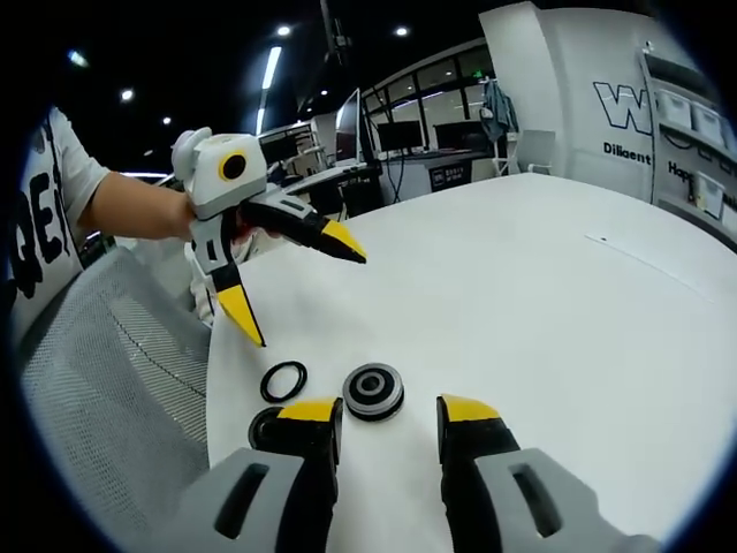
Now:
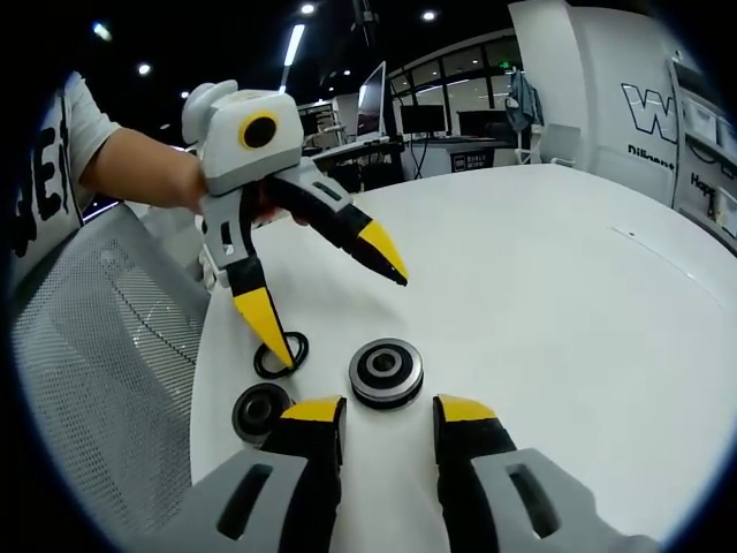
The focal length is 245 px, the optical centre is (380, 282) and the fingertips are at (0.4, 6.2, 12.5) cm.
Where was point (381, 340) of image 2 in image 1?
[368, 365]
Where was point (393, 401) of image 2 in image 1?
[379, 414]
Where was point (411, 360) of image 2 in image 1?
[393, 380]
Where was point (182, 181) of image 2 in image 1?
[172, 214]
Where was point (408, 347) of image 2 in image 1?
[390, 370]
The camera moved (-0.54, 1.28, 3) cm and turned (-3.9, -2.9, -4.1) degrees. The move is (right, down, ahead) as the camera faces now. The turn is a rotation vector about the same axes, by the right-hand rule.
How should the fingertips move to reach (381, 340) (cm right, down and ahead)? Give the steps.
In image 1: (368, 365)
Lens distortion: small
Corrected for the turn = (368, 365) rotated by (3.9, 2.9, 4.1) degrees = (375, 346)
Shift in x = 375 − 381 = -6 px, too small to triangulate
Depth by eye ≈ 14.9 cm
Right of the camera = (x − centre x) × depth ÷ focal length = (381 − 380) × 14.9 ÷ 245 = 0.1 cm
Down from the camera = (y − centre y) × depth ÷ focal length = (340 − 282) × 14.9 ÷ 245 = 3.5 cm
From the fingertips = (right, down, depth) − fingertips = (0.1, 3.5, 14.9) − (0.4, 6.2, 12.5) = (-0.3, -2.7, 2.4) cm
Between the fingers? no
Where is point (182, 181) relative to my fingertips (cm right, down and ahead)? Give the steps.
In image 1: (172, 214)
Lens distortion: too large to triangulate
Depth by eye ≈ 14.7 cm
Right of the camera ≈ -17.3 cm
Down from the camera ≈ -8.8 cm
From the fingertips = (right, down, depth) − fingertips = (-17.3, -8.8, 14.7) − (0.4, 6.2, 12.5) = (-17.7, -15.0, 2.2) cm
Between the fingers? no
